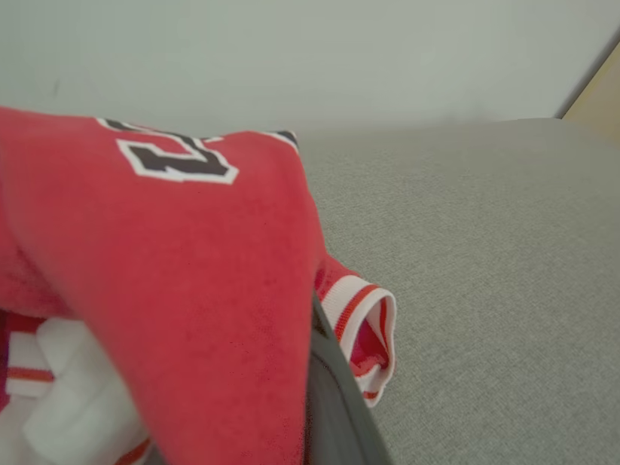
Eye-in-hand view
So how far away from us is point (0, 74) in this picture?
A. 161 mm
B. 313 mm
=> B
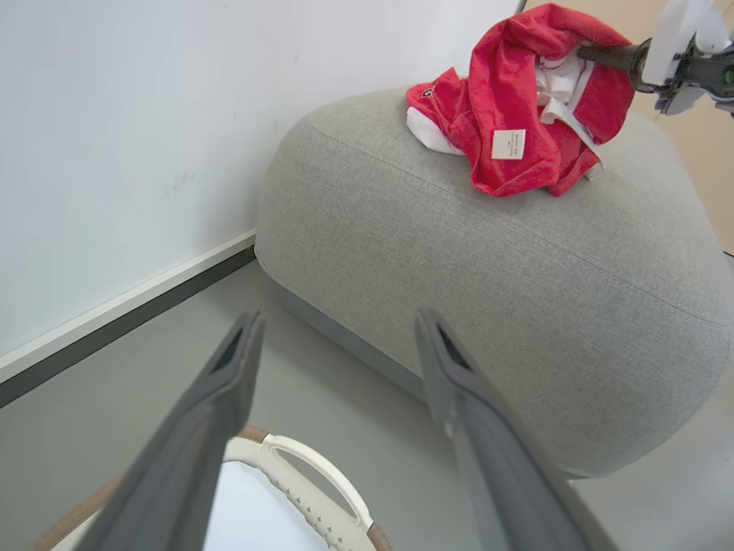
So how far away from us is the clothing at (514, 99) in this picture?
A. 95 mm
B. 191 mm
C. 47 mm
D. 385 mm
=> D
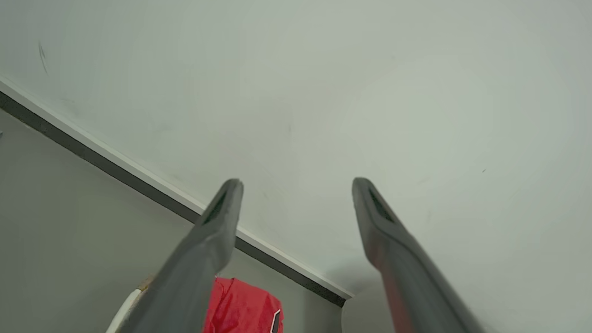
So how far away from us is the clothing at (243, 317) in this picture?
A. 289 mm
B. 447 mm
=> B
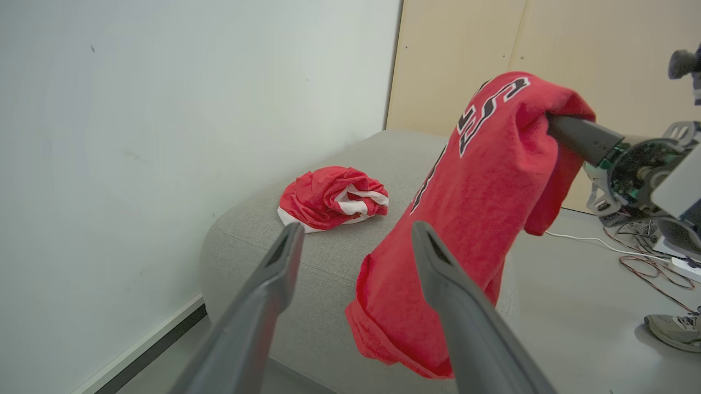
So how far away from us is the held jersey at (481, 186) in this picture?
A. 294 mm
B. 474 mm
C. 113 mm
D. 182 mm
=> D
